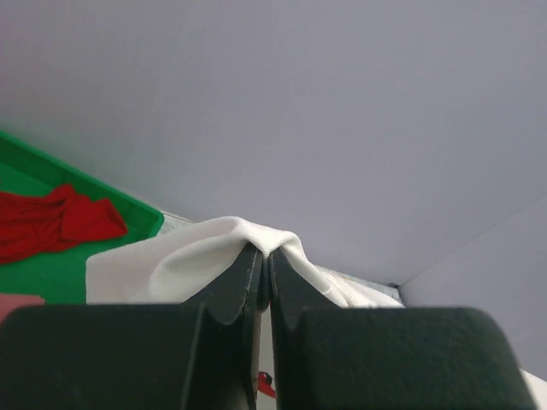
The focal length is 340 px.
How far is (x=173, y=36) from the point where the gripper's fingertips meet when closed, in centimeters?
42.9

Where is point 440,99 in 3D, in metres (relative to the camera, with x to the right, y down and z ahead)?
(0.297, -0.186, 0.568)

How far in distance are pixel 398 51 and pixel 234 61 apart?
250mm

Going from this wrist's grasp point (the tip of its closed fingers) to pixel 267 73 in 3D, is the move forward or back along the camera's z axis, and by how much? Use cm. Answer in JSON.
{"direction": "forward", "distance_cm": 36.5}

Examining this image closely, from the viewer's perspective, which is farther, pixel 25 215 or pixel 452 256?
pixel 452 256

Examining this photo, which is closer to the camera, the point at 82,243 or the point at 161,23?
the point at 161,23

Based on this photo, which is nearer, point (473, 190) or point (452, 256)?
point (473, 190)

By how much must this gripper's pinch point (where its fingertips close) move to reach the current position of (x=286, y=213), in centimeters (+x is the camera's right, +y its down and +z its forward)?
(4.5, -0.5, 58.9)

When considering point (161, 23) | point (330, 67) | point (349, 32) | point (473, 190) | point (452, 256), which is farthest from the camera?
point (452, 256)

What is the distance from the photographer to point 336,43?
1.616ft

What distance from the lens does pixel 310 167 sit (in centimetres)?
65.3

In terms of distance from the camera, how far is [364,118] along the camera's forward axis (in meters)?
0.582

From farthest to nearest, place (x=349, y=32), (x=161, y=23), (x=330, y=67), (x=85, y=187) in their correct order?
(x=85, y=187) → (x=330, y=67) → (x=349, y=32) → (x=161, y=23)

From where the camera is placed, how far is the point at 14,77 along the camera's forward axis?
1.603 feet

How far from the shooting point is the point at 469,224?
0.814 meters

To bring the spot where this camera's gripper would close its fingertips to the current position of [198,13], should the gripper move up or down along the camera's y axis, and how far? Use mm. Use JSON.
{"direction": "up", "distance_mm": 281}

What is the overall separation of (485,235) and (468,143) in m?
0.323

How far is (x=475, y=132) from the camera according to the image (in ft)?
2.038

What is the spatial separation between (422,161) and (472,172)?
0.403ft

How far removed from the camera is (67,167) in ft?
1.878

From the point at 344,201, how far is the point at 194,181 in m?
0.320

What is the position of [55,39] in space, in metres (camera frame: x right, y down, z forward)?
(-0.291, -0.232, 0.457)

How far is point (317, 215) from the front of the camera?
2.460ft

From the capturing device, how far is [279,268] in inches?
4.14

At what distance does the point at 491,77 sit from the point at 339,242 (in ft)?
1.477

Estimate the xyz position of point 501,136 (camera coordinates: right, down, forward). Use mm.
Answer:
(447, -137, 632)

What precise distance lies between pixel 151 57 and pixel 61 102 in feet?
0.553
